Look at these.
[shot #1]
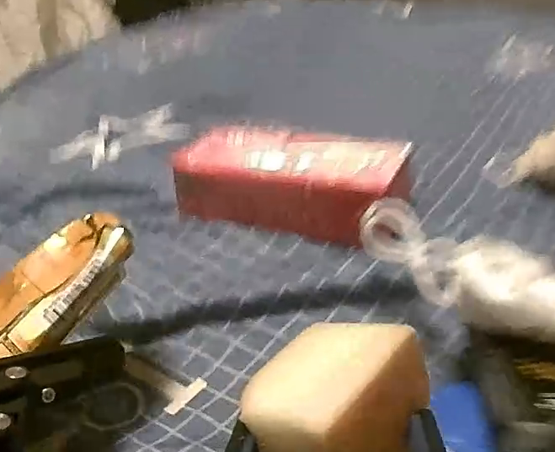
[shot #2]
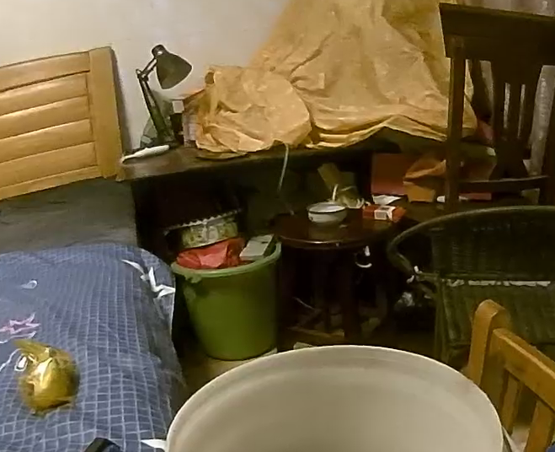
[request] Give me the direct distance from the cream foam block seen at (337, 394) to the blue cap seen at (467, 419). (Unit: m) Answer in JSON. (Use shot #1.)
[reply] {"answer_m": 0.075}
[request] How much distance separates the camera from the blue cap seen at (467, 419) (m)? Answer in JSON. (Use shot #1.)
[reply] {"answer_m": 0.150}
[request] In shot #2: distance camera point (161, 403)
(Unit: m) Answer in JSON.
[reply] {"answer_m": 0.486}
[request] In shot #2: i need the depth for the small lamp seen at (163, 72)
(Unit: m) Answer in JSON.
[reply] {"answer_m": 1.687}
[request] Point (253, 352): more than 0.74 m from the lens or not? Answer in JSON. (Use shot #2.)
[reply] {"answer": true}
